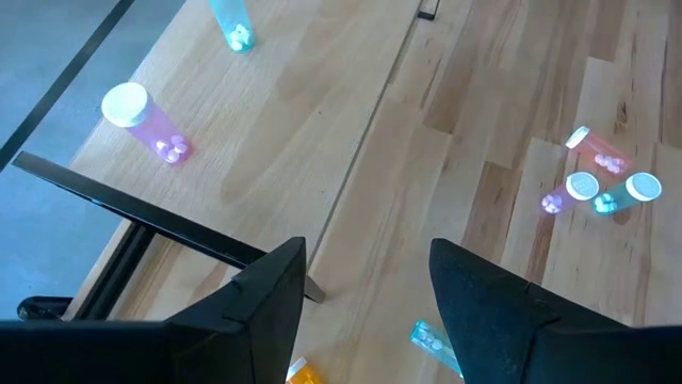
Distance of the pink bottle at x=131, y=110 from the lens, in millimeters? 191 mm
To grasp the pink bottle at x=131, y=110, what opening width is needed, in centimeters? 2.3 cm
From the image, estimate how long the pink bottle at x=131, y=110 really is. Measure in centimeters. 6.4 cm
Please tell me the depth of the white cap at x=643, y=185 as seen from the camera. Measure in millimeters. 311 mm
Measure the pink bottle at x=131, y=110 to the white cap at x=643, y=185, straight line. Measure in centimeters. 41.2 cm
